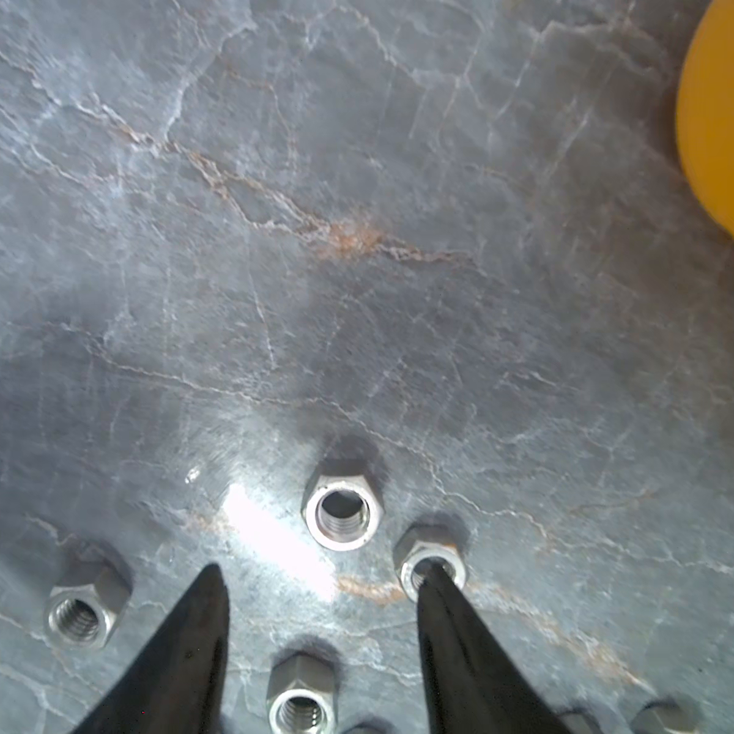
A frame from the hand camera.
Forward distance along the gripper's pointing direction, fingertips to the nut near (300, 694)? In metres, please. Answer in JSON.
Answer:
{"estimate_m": 0.019}
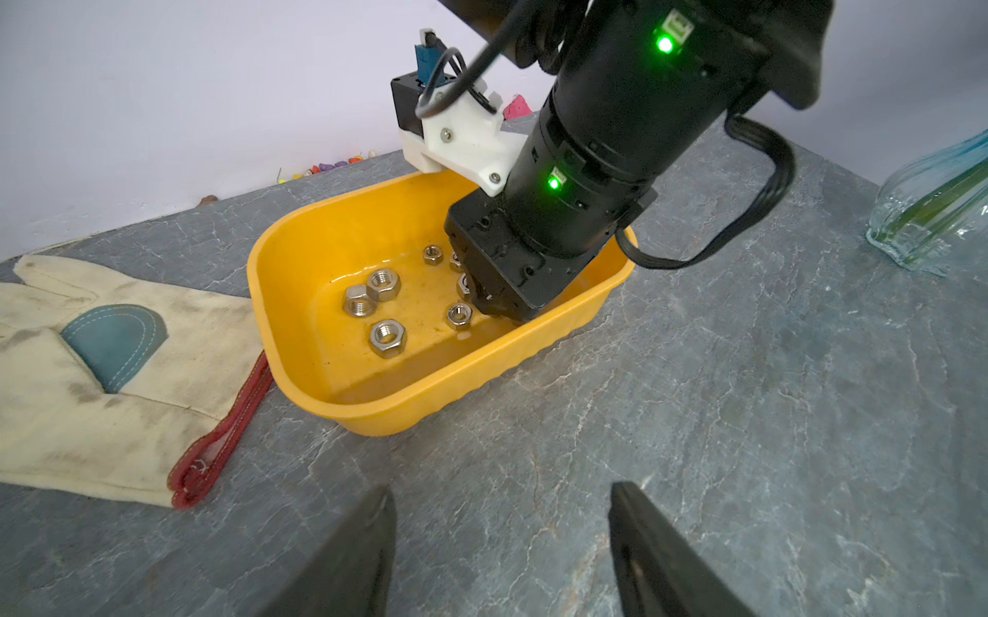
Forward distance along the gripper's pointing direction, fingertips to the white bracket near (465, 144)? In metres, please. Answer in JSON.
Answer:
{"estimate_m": 0.130}
